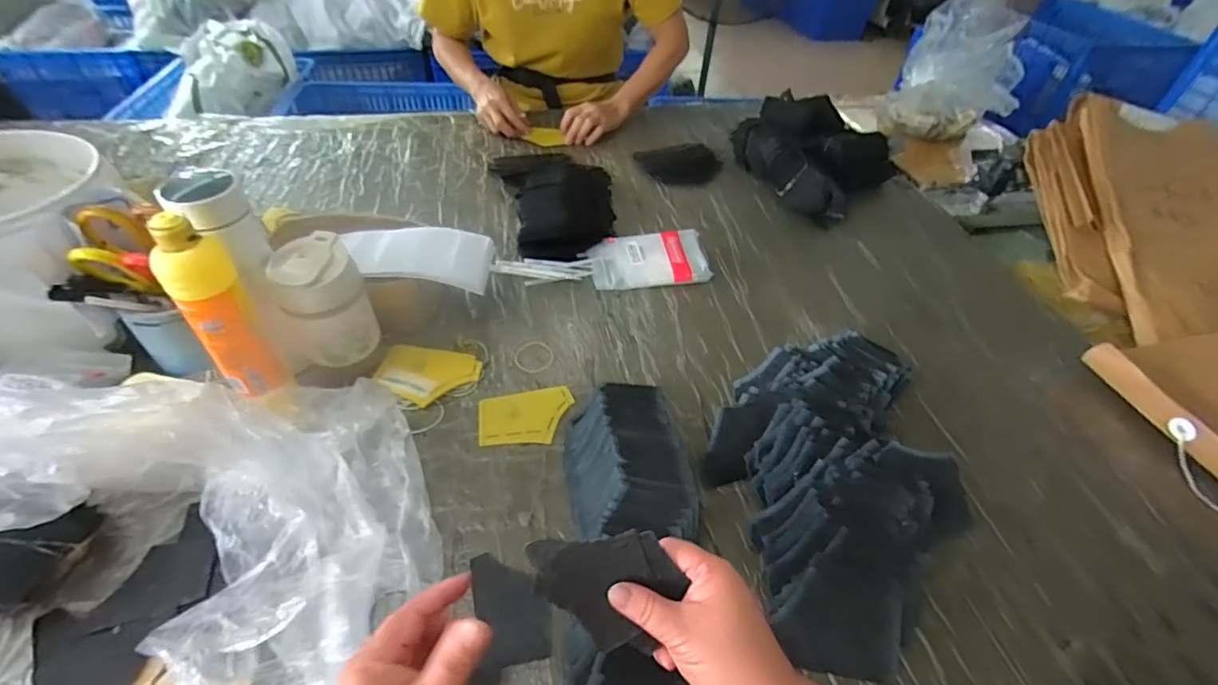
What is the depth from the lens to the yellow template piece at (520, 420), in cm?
59.8
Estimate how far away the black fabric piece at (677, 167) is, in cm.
100.3
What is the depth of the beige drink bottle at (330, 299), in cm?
58.1
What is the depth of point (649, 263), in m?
0.78
